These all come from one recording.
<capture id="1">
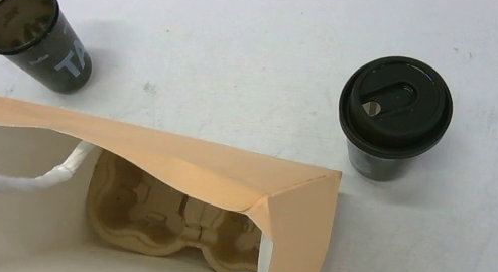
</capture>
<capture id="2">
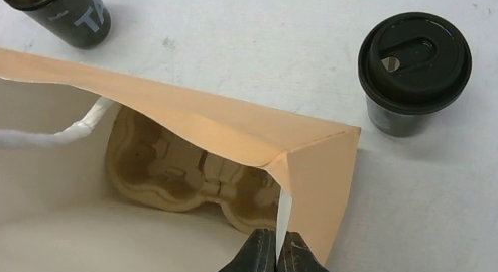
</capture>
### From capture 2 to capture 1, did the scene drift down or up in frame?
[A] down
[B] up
A

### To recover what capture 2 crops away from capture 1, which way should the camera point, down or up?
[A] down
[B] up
B

